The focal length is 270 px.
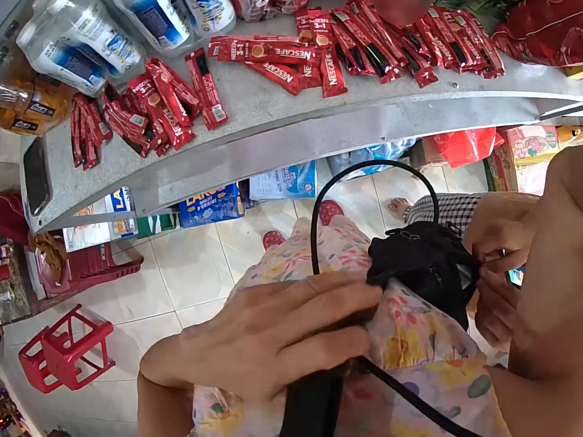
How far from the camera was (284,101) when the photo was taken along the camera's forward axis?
0.347 metres

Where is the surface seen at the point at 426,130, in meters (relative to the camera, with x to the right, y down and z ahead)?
(0.414, -0.289, 0.755)

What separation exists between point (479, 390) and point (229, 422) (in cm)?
17.5

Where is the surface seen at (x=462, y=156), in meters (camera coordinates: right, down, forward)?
(0.643, -0.252, 0.882)

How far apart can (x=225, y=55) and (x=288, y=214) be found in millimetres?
1021

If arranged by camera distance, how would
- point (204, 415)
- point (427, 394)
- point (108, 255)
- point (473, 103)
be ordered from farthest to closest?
1. point (108, 255)
2. point (473, 103)
3. point (204, 415)
4. point (427, 394)

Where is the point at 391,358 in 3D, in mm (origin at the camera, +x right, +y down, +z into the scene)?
(62, 92, 153)

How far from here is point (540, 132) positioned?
0.961 metres

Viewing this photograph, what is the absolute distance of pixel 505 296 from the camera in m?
0.217

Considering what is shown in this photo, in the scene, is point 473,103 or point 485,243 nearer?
point 485,243

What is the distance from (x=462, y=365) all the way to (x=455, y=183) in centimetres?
143.2

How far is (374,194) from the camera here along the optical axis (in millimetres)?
1302

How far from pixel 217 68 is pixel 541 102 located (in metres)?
1.214

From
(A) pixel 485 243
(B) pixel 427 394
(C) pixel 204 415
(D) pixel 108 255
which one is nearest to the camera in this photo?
(B) pixel 427 394

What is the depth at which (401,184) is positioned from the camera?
1.323 m

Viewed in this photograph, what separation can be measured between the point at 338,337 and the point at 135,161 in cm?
37.4

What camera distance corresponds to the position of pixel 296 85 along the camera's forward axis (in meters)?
0.337

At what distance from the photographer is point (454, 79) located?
33.3 cm

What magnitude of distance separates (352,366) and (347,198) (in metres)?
1.146

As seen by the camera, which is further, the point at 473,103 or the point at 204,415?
the point at 473,103

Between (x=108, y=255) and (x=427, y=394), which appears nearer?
(x=427, y=394)

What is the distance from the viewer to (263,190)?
1.091 metres

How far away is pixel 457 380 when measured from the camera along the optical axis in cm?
12.7
